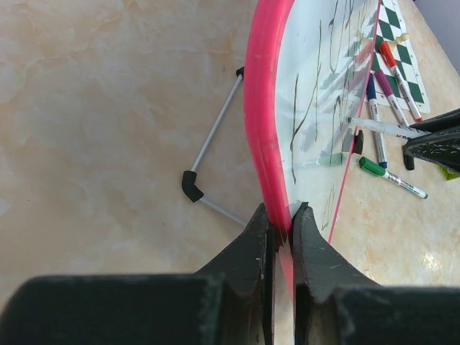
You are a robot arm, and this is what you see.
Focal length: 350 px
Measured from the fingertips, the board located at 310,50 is seven centimetres away.
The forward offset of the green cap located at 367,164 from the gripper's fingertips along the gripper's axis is twenty centimetres.
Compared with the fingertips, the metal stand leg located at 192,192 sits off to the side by seven centimetres to the left.
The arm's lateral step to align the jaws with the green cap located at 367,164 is eleven centimetres to the right.
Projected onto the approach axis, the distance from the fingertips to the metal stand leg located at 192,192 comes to nine centimetres.
